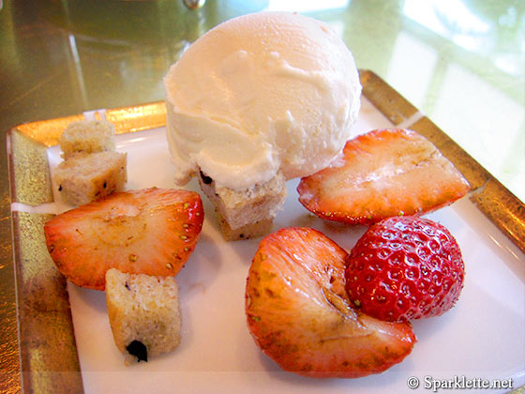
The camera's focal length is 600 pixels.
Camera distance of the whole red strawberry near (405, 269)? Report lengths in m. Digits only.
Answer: 0.124
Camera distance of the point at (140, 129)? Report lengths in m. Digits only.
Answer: 0.178
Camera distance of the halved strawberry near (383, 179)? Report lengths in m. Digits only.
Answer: 0.154
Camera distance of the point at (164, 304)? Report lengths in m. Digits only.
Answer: 0.122
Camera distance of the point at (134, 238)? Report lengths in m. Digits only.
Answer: 0.133
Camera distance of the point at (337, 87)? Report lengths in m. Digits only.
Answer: 0.143
